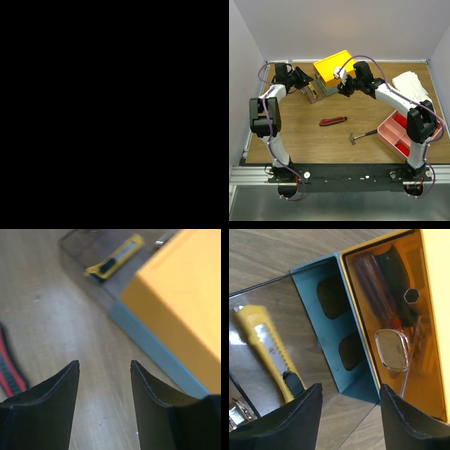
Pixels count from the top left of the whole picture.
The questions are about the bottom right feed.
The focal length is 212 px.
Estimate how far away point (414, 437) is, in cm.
5.8
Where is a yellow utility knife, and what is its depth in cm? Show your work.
Pixel: (269, 349)
Opposite edges: (259, 356), (283, 344)
Size in the image = sqrt((283 - 259)**2 + (356 - 344)**2) = 27 px
Actual size ~ 2.6 cm
Depth = focal length * actual size / size in the image = 212 * 2.6 / 27 = 20.4 cm
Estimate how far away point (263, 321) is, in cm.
18.8
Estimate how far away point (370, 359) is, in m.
0.20
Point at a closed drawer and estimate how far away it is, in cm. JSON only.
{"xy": [393, 331], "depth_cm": 16.0}
